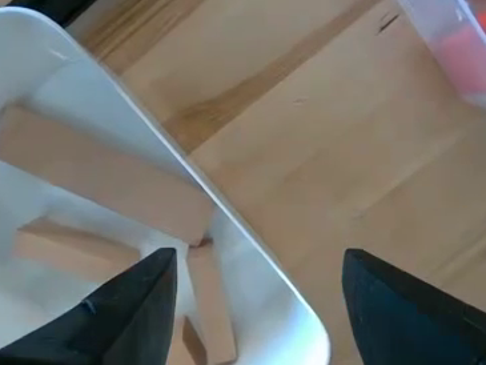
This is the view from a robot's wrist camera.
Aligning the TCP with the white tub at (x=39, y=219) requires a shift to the left.
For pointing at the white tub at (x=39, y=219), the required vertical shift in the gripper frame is down.
